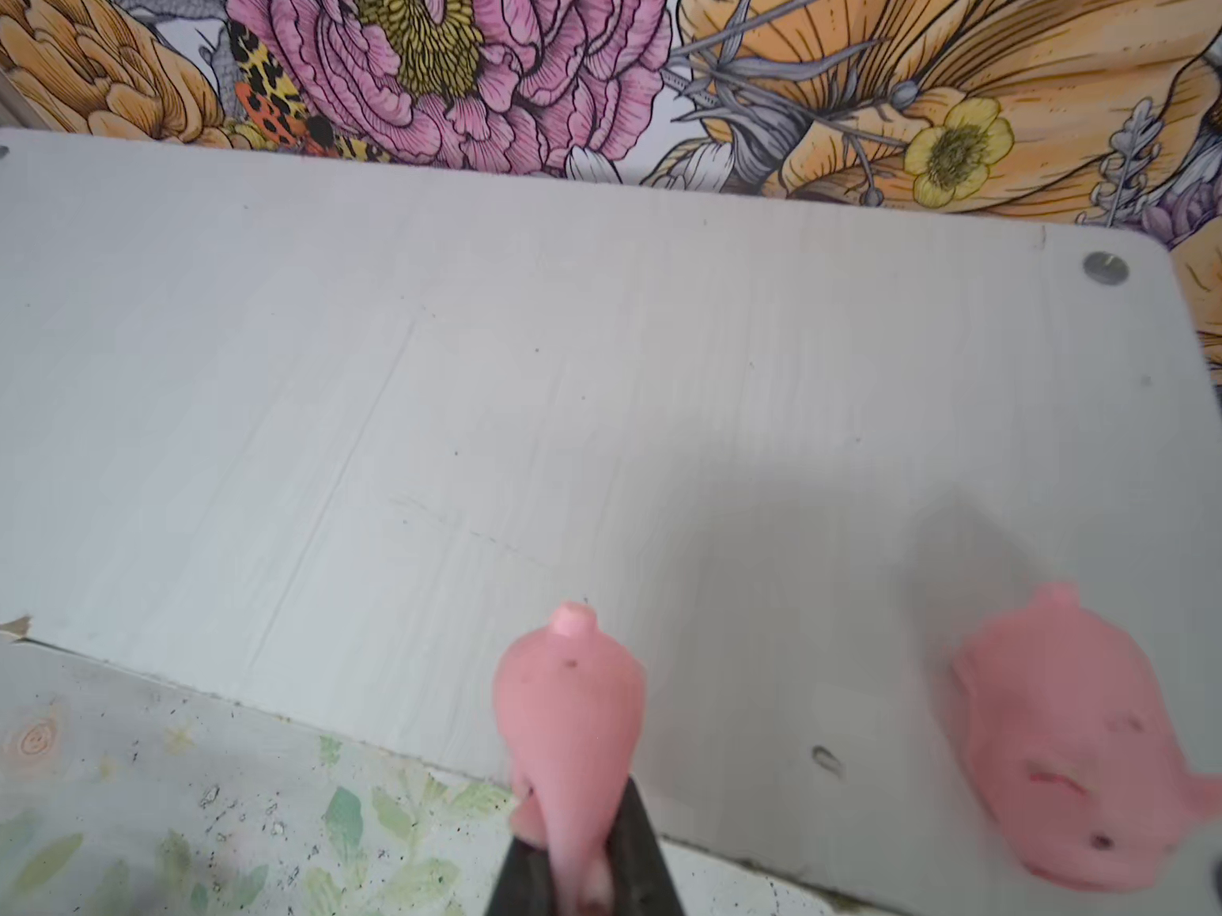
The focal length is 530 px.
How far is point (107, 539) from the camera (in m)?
0.156
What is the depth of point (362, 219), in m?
0.210
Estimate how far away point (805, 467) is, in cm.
14.8
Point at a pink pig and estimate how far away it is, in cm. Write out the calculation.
Location: (1090, 789)
Opposite edges: (994, 816), (1156, 681)
Span in the image = √((1156 − 994)² + (816 − 681)²) = 211 px
Real span ≈ 3.7 cm
Distance = focal length × real span ÷ span in the image = 530 × 3.7 ÷ 211 = 9.3 cm
